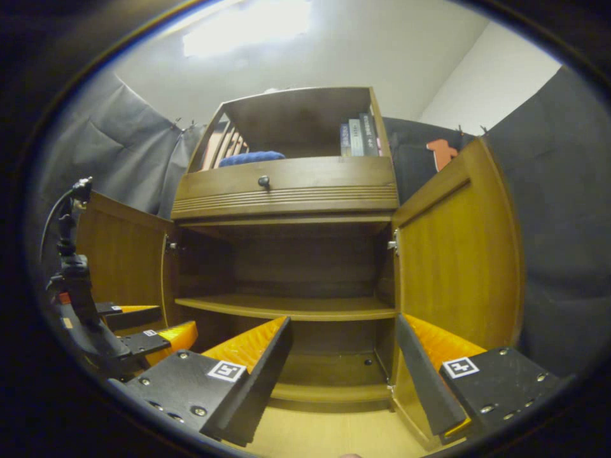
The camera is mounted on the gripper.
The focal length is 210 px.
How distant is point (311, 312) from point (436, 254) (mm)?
Approx. 321 mm

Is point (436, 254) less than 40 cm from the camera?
Yes

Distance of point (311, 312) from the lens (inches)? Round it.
Approx. 17 in

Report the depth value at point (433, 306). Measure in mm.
Approx. 215 mm

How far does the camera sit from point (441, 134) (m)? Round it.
Approx. 0.89 m

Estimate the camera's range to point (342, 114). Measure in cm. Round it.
Approx. 72 cm

